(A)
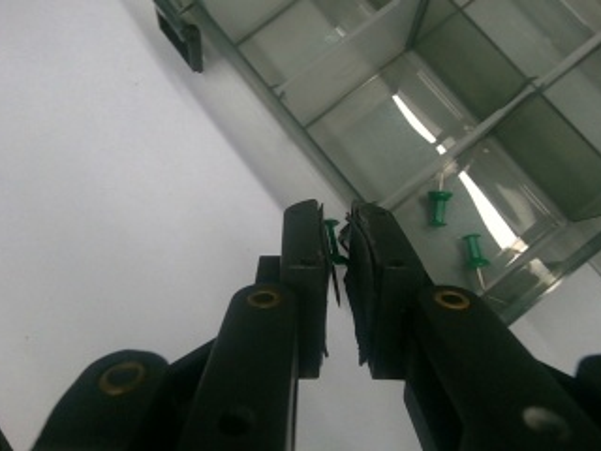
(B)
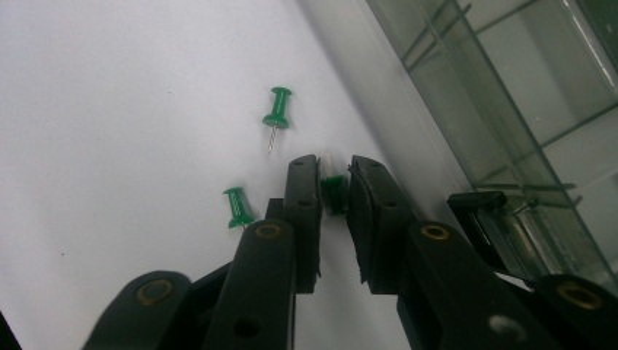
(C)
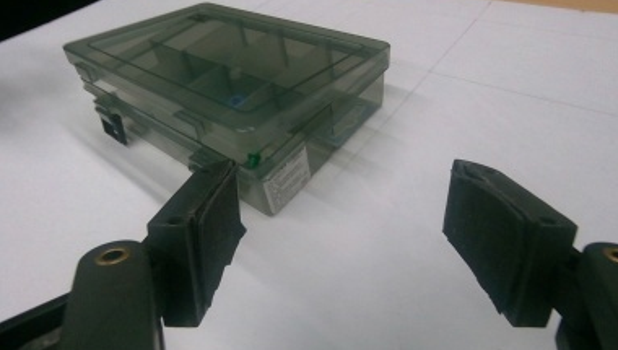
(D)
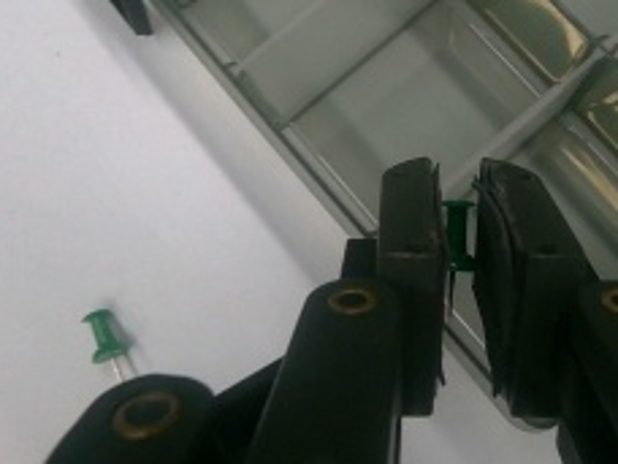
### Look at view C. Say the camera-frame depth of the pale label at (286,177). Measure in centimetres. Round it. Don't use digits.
twenty centimetres

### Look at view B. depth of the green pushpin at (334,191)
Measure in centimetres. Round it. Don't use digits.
eleven centimetres

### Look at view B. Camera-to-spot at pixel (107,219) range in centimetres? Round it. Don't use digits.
eleven centimetres

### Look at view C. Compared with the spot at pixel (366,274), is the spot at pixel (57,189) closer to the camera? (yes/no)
no

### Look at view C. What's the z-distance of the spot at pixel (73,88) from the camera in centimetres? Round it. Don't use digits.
thirty-five centimetres

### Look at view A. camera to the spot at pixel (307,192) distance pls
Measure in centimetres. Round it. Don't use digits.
seventeen centimetres

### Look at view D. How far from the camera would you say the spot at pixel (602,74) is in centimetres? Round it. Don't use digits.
twelve centimetres

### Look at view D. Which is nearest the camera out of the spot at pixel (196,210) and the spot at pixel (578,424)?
the spot at pixel (578,424)

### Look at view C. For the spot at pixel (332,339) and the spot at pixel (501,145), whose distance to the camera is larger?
the spot at pixel (501,145)

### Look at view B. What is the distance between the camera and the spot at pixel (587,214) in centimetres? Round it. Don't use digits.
eleven centimetres

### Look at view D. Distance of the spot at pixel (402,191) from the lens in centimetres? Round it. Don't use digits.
nine centimetres

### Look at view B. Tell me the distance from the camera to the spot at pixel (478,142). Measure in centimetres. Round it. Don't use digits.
eleven centimetres

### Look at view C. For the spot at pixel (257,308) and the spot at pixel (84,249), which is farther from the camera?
the spot at pixel (84,249)

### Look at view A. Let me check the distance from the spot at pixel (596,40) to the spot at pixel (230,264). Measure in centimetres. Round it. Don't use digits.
fifteen centimetres

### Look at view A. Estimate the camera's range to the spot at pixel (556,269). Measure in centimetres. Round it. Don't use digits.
twelve centimetres

